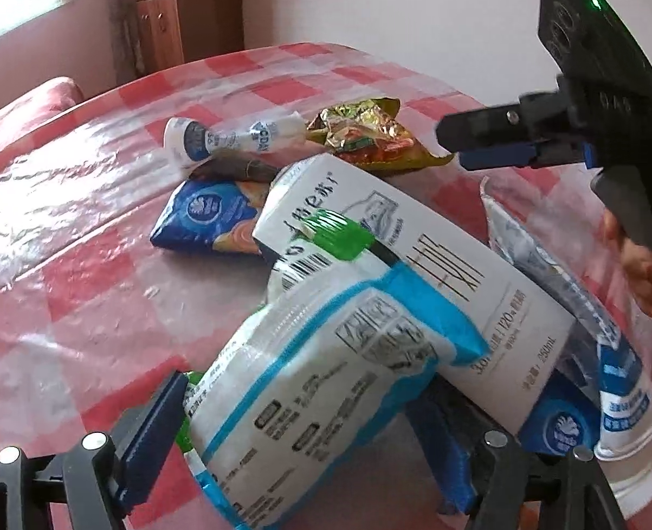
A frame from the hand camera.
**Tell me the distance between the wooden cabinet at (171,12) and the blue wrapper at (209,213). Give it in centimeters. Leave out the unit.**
150

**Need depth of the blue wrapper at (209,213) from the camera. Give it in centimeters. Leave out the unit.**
16

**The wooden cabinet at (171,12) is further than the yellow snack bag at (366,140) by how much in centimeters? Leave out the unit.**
83

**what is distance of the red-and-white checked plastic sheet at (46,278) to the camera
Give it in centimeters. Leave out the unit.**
14

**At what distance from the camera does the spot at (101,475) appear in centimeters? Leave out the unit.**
5

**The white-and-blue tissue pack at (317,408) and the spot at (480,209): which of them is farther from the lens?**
spot at (480,209)

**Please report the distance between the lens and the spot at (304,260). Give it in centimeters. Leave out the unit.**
10

